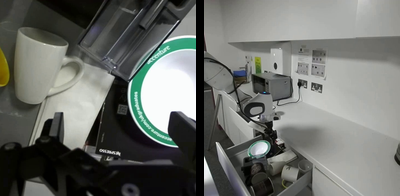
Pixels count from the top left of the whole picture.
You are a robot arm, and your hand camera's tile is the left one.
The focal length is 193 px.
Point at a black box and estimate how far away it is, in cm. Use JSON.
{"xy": [109, 137], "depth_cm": 33.4}
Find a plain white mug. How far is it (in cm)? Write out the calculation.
Position in the image: (39, 67)
Edge pixels: (14, 64), (84, 68)
Span in the image = sqrt((84 - 14)**2 + (68 - 64)**2) = 70 px
Real span ~ 10.0 cm
Depth = focal length * real span / span in the image = 193 * 10.0 / 70 = 27.6 cm
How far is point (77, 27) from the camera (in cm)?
30.4
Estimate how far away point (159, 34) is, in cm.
24.2
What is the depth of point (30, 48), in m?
0.248
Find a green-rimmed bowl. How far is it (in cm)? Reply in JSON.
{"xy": [186, 89], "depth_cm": 29.8}
